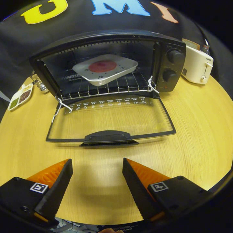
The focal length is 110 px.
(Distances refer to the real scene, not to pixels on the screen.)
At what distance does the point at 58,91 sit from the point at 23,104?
0.259m

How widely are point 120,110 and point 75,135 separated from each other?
0.131 m

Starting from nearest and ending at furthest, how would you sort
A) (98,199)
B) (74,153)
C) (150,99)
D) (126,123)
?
1. (98,199)
2. (74,153)
3. (126,123)
4. (150,99)

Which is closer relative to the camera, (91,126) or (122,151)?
(122,151)

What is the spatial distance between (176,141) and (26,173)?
0.389m

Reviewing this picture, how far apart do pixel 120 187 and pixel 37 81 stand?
0.456 meters

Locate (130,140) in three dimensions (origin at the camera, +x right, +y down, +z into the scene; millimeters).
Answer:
(25, 46, 175)

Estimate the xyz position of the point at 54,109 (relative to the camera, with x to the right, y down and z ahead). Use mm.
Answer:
(-191, -27, 290)

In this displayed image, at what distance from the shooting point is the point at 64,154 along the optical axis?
0.667 feet

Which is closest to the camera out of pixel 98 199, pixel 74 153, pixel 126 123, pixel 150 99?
pixel 98 199

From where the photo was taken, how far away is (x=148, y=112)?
0.261 metres

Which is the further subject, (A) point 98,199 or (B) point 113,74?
(B) point 113,74

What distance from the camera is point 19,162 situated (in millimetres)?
182

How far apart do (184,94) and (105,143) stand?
0.312 meters

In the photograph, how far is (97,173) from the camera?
175mm

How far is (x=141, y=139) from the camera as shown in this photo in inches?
8.52

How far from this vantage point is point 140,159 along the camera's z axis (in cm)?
18.9

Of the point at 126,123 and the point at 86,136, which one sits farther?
the point at 126,123

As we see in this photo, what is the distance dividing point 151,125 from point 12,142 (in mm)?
448

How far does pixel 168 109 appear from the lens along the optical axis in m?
0.262

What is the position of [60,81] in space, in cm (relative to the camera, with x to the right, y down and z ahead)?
(-14.4, -11.0, 24.3)

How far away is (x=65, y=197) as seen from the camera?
135 mm

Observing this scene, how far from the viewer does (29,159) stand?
192 millimetres
